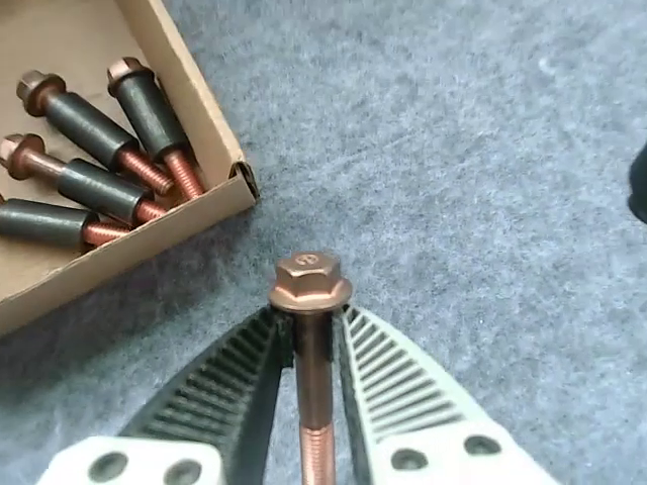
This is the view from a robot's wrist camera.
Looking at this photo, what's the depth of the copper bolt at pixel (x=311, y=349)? That's 12.3 cm.
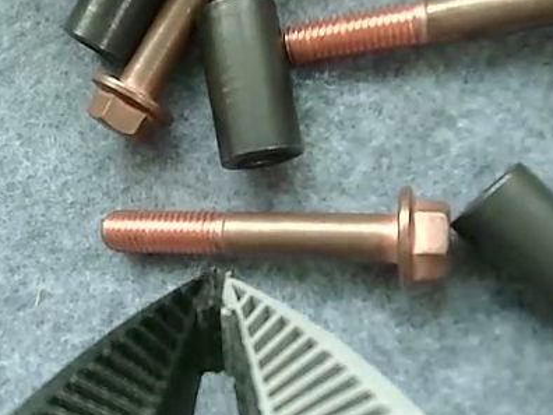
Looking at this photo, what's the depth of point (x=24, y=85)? That's 15.5 cm.
